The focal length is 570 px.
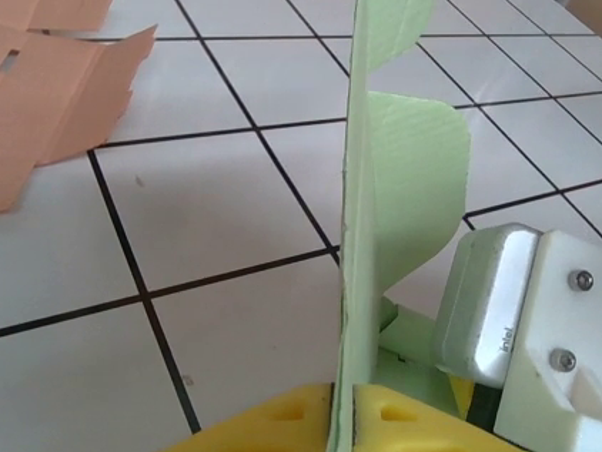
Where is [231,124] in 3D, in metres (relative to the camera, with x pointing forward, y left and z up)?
(0.351, 0.043, 0.063)

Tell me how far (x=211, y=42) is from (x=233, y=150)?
11.5 centimetres

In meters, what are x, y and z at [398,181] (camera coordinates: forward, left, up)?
(0.188, -0.033, 0.015)

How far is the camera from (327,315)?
275 mm

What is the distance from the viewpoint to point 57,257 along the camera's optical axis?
258mm

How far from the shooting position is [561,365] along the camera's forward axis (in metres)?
0.126

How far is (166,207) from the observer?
0.962ft

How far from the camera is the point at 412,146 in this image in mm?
180

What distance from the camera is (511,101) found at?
470mm

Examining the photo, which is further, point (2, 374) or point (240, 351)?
point (240, 351)

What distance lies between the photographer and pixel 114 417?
0.219 meters

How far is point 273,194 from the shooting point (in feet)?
1.050

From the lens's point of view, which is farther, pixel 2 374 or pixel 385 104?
pixel 2 374

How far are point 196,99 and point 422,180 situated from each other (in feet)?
0.698

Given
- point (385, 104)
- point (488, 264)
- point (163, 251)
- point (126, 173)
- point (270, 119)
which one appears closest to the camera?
point (488, 264)

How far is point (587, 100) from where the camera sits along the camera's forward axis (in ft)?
1.682

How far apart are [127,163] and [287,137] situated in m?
0.100

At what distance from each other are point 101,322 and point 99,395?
32 mm

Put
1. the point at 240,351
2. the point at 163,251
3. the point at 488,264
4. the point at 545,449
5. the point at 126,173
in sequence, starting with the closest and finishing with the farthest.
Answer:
the point at 545,449, the point at 488,264, the point at 240,351, the point at 163,251, the point at 126,173

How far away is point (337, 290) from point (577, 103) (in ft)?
1.155

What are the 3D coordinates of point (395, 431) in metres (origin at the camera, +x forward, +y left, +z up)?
(0.075, -0.013, -0.027)

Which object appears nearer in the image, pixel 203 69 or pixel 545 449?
pixel 545 449

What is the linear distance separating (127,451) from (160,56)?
259mm
